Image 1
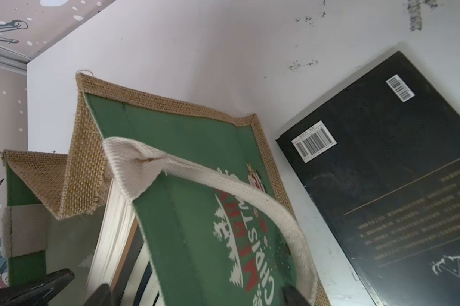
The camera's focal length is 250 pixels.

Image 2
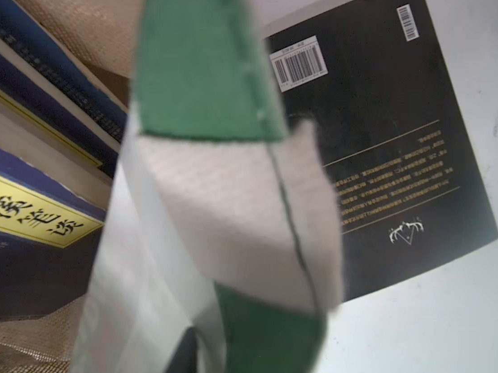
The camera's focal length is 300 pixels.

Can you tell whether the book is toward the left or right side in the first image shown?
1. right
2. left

1

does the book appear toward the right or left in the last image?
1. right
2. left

1

